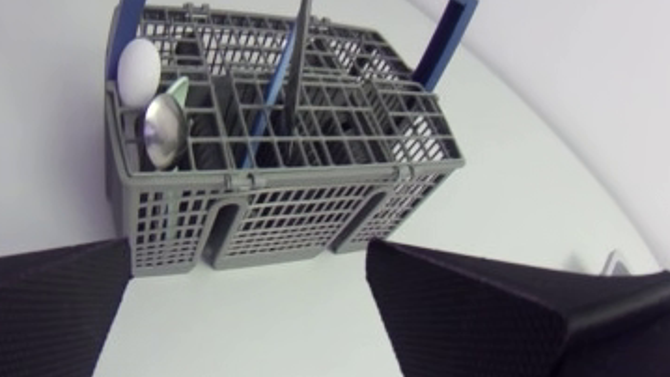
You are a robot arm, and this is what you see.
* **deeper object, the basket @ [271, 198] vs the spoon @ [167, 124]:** the basket
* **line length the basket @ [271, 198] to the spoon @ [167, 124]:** 3.2in
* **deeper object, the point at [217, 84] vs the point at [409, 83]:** the point at [409, 83]
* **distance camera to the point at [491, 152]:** 21.1in
